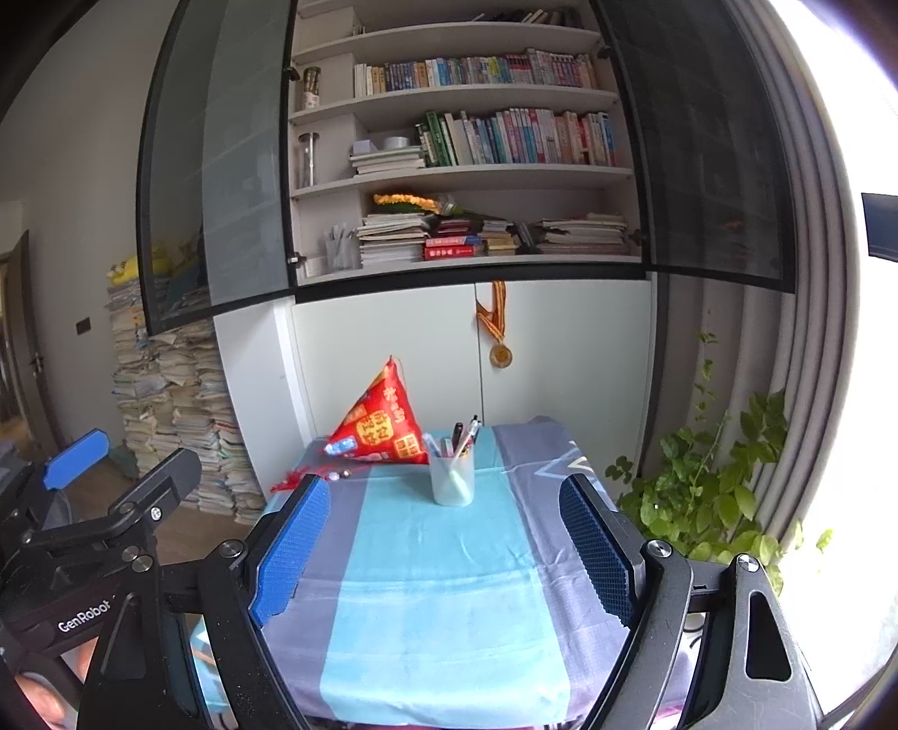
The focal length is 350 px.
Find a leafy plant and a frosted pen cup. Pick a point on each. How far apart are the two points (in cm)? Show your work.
Leafy plant: at (700, 505), depth: about 55.5 cm
Frosted pen cup: at (450, 480), depth: about 51.4 cm
Offset in the image plane: about 54.5 cm
Depth offset = 55.5 - 51.4 = 4.1 cm
Straight-line distance = sqrt(offset in the image plane^2 + depth offset^2) = sqrt(54.5^2 + 4.1^2) = 54.7 cm
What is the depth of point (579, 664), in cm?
24.5
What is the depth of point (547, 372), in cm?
95.0
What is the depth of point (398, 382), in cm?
66.7
